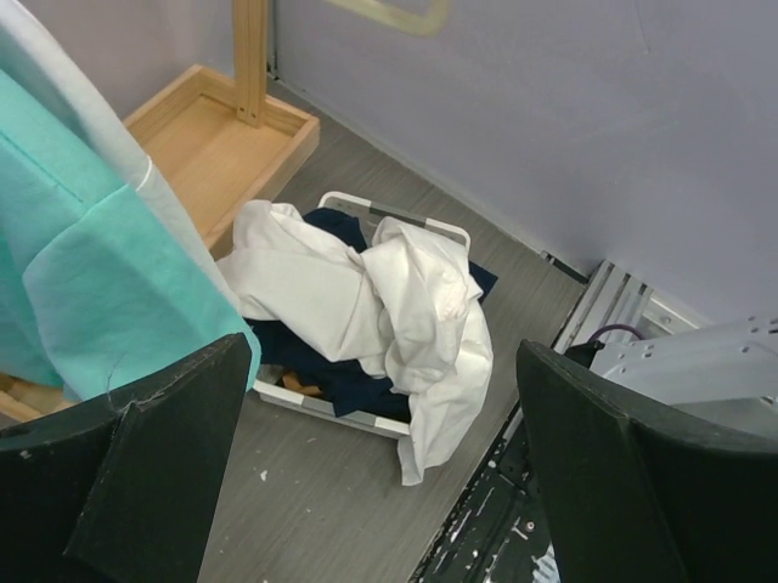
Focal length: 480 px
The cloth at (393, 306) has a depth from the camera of 0.463 m.
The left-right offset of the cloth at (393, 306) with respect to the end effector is 0.005 m right.
